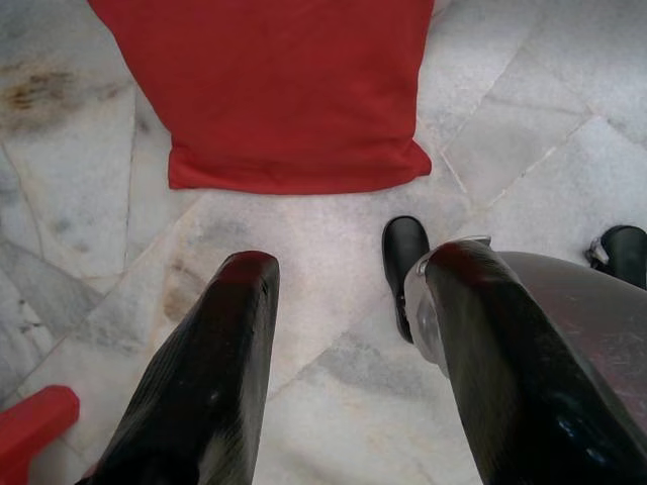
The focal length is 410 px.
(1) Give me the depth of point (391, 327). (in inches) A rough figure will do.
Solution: 25
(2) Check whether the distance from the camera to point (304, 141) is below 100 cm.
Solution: Yes
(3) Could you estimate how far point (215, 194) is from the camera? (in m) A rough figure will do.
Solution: 0.65
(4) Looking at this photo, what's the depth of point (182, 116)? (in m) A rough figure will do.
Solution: 0.49
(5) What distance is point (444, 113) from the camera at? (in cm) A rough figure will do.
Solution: 60
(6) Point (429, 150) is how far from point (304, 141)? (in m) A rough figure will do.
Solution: 0.21
